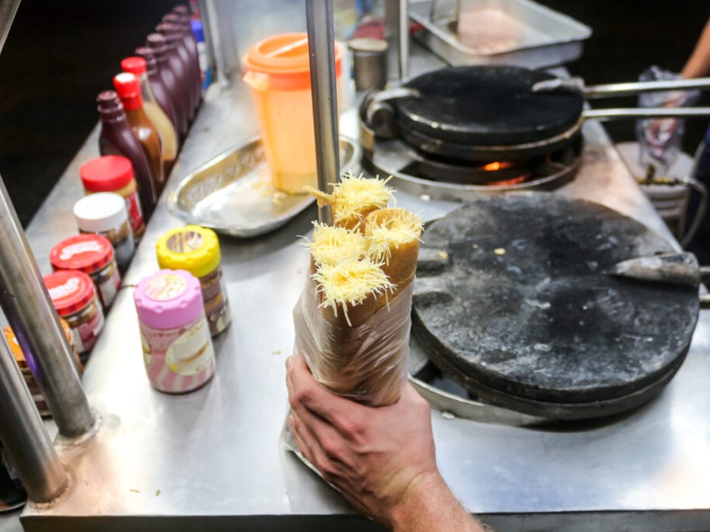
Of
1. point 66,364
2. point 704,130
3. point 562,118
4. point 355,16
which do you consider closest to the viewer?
point 66,364

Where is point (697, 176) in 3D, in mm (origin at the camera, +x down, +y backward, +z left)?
(-358, -2352, -1373)

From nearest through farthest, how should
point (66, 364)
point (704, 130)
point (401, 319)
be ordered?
1. point (401, 319)
2. point (66, 364)
3. point (704, 130)

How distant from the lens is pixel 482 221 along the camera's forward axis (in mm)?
1183

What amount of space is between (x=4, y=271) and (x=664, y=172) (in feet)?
8.37

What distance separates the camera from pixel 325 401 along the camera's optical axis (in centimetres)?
73

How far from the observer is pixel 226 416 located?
3.01 ft

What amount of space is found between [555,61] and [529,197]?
963mm

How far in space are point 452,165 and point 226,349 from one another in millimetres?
767

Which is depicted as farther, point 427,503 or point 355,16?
point 355,16

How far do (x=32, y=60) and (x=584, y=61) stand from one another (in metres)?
3.72

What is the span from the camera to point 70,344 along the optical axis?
0.91 m

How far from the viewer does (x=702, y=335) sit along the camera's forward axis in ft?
3.45

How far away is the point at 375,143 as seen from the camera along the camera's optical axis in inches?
61.9

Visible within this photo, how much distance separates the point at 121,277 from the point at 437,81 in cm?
100

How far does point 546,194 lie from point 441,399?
585 mm

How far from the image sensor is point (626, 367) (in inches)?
34.0

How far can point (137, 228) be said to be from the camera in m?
1.30

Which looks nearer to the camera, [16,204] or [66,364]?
[66,364]

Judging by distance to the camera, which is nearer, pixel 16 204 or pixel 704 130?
pixel 16 204

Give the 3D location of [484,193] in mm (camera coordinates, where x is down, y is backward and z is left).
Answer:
(-175, -1394, -310)

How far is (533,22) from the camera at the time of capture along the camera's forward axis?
2268 millimetres

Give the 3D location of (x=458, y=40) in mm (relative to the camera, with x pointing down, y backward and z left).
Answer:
(-835, -2156, -384)
